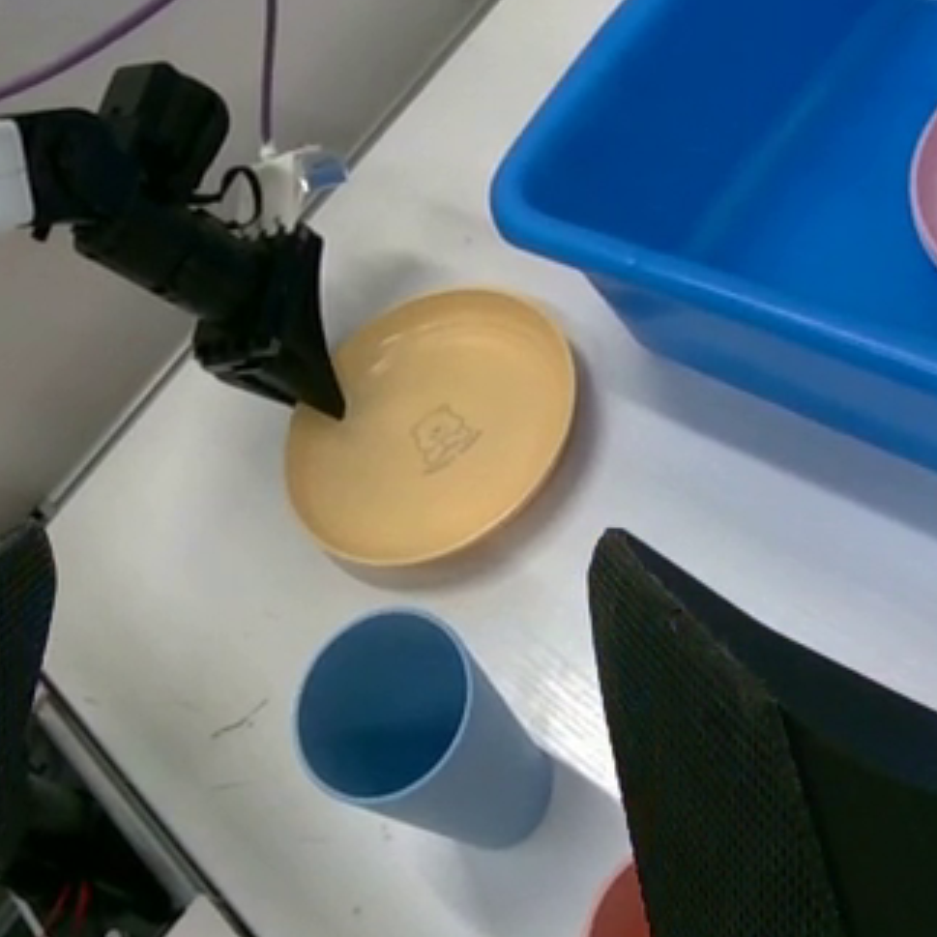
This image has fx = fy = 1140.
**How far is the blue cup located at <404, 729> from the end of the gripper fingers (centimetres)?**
Approximately 42.3 centimetres

